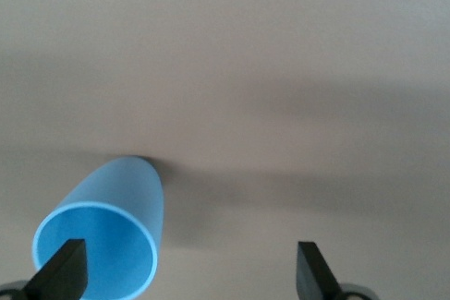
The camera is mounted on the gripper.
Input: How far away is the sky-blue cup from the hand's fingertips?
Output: I'd put it at 0.148m.
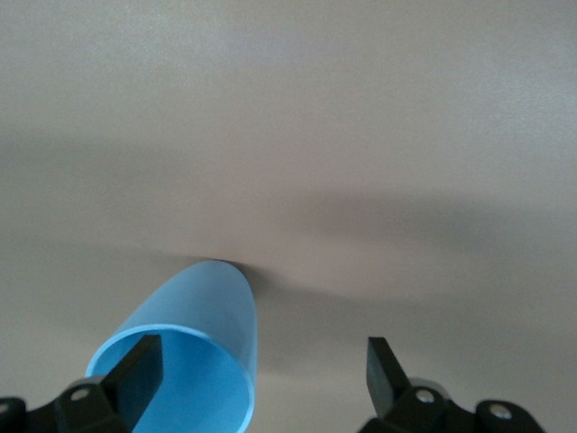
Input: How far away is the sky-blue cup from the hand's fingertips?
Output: I'd put it at 0.035m.
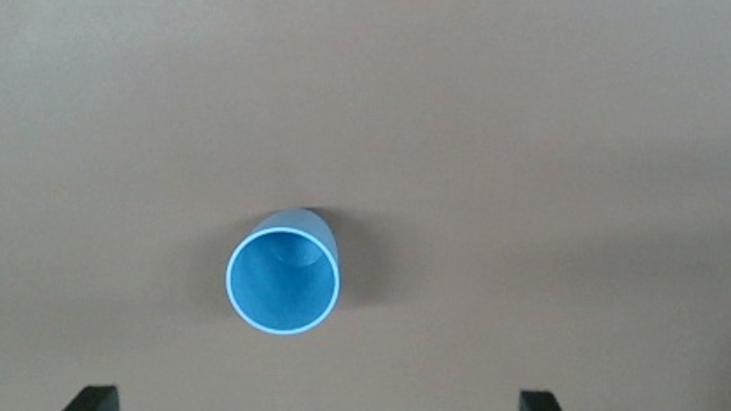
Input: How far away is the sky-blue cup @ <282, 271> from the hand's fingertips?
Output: I'd put it at 0.396m.
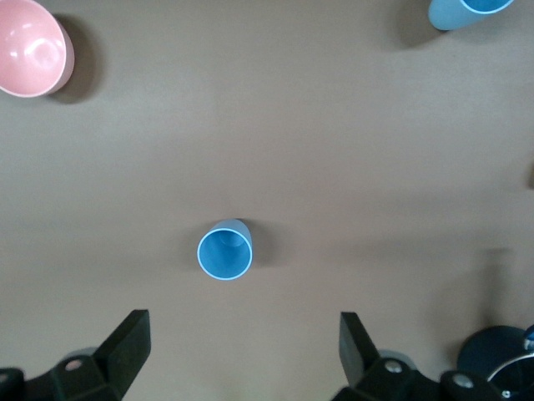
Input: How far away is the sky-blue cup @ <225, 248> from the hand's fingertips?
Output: I'd put it at 0.389m.
